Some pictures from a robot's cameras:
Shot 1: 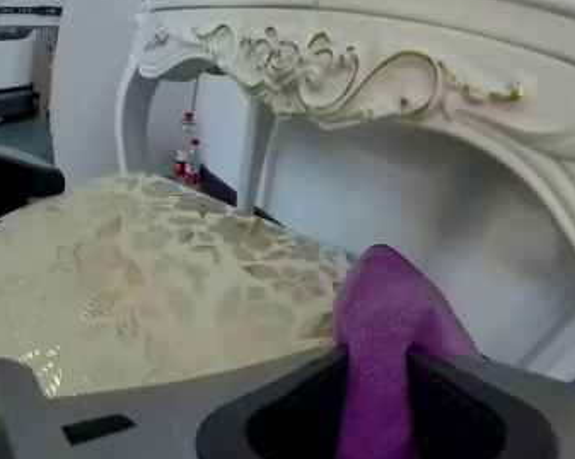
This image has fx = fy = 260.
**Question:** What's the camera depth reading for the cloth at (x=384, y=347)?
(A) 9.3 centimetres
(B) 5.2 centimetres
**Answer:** (A)

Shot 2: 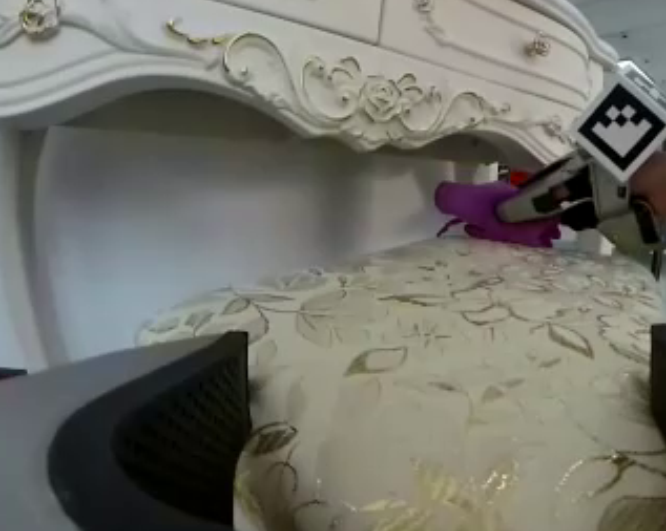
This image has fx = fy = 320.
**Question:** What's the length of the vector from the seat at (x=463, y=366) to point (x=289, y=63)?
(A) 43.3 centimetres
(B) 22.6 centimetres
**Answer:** (B)

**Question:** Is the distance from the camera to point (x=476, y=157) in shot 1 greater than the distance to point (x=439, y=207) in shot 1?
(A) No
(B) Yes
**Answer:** (A)

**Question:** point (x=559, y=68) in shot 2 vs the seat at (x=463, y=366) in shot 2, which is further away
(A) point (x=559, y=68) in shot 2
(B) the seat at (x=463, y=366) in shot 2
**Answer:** (A)

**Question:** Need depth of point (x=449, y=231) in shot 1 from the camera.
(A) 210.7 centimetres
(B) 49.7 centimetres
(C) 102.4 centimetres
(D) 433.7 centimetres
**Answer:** (B)

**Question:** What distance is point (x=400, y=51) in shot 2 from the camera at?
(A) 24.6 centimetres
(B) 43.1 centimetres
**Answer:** (A)

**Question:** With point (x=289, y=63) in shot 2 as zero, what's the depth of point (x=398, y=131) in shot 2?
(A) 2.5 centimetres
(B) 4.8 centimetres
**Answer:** (B)

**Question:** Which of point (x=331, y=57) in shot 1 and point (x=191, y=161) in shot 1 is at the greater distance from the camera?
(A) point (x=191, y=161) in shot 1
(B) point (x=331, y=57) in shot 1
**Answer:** (A)

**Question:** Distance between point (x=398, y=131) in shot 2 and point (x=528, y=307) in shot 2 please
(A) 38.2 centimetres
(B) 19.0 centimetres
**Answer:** (B)

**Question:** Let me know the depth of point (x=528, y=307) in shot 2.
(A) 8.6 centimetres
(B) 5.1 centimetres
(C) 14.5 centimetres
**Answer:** (C)

